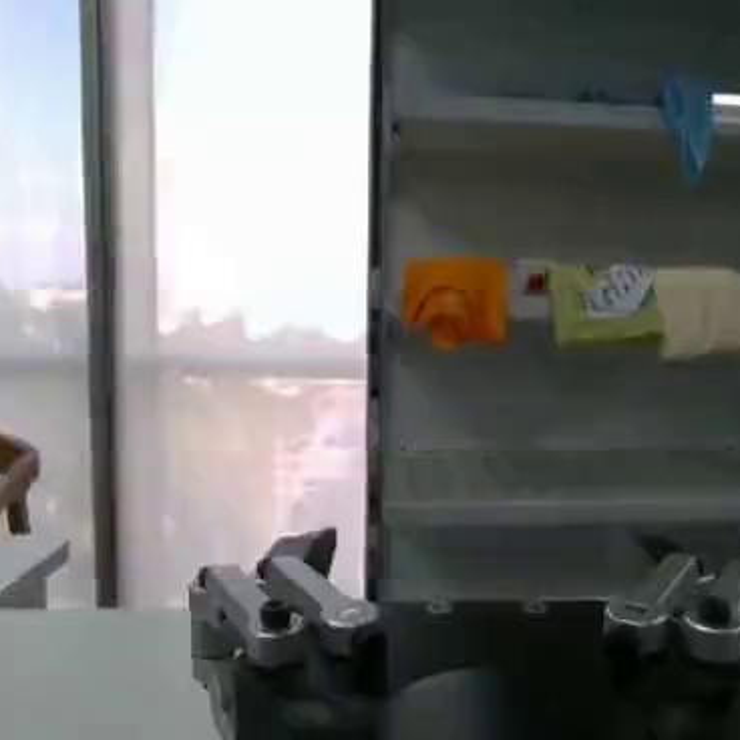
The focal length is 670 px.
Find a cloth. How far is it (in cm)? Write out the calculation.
Location: (457, 286)
Edge pixels: (403, 303), (507, 303)
Size in the image = 507 - 403 = 104 px
True size ≈ 17.9 cm
Distance from the camera = focal length · true size / size in the image = 670 · 17.9 / 104 = 115.3 cm
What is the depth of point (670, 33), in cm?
152.4
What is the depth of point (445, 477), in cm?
132.1
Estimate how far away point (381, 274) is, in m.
1.03
